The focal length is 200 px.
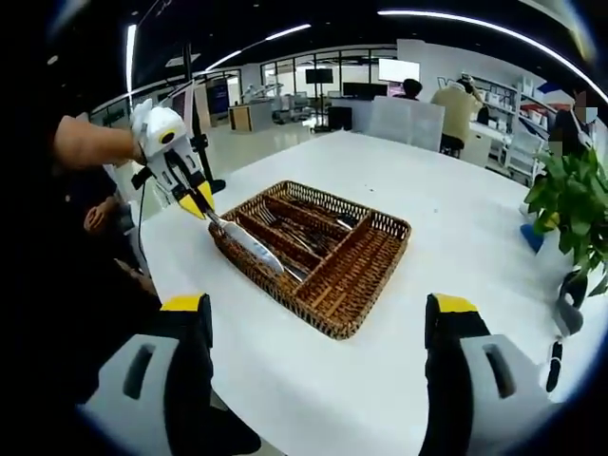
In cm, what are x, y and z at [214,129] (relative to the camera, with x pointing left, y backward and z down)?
(312.6, -536.7, -255.7)

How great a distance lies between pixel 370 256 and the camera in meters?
0.363

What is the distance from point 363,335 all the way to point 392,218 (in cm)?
23.3

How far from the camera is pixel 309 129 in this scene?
448.2cm

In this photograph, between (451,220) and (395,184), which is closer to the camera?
(451,220)

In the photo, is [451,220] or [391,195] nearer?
[451,220]

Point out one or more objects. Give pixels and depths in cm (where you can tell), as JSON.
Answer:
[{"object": "knife", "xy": [249, 245], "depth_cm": 25.2}, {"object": "tray", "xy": [366, 280], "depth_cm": 32.1}, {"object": "plant", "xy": [568, 204]}]

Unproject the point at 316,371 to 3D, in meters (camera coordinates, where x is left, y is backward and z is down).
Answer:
(-0.003, -0.203, 0.211)

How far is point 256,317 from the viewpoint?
0.901 feet

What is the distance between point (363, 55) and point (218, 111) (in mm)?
4713

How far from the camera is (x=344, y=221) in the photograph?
444 mm

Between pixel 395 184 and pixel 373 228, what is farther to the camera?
pixel 395 184

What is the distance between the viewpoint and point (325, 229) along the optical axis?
0.406 metres

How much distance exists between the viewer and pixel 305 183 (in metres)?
0.626

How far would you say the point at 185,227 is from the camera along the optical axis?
1.543ft

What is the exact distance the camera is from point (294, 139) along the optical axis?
3820 millimetres

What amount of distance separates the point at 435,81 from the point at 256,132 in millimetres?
4617

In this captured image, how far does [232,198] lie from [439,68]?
5214 millimetres
